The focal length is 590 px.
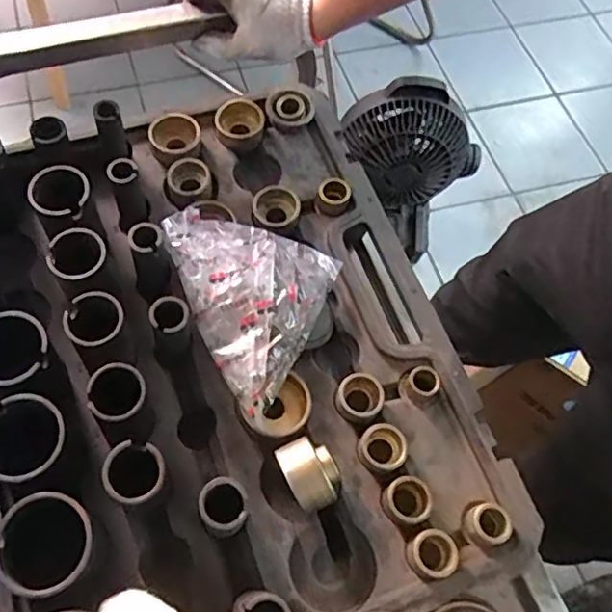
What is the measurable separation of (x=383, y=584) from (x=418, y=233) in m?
1.12

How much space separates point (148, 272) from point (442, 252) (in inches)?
47.02

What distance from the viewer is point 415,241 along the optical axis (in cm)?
148.9

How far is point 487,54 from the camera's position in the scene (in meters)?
1.88

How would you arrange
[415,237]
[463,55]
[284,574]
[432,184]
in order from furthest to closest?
[463,55] → [415,237] → [432,184] → [284,574]

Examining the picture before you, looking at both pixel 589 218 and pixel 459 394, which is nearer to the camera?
pixel 459 394

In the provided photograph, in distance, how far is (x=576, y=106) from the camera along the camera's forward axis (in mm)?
2081

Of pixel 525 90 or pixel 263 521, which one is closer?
pixel 263 521

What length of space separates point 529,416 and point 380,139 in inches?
24.41

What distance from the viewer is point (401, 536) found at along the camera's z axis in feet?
1.57

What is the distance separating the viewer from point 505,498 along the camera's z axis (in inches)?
19.32

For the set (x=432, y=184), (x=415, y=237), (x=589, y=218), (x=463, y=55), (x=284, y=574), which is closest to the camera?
(x=284, y=574)

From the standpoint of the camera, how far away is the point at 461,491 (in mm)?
499

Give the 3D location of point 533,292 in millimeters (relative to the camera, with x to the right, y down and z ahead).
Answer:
(253, -15, 687)

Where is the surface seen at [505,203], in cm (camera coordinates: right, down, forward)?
(54.6, -28.3, 168.2)

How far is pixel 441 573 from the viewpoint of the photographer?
1.498 feet

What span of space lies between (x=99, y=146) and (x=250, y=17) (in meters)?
0.20

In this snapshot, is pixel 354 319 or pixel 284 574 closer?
pixel 284 574

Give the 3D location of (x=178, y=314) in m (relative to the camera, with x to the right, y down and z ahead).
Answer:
(-0.102, 0.007, 0.463)

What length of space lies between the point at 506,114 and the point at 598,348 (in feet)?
4.80

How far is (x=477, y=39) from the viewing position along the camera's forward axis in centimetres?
187.6

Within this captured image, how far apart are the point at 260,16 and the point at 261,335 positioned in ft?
0.99

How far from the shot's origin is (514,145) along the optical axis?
1871 millimetres
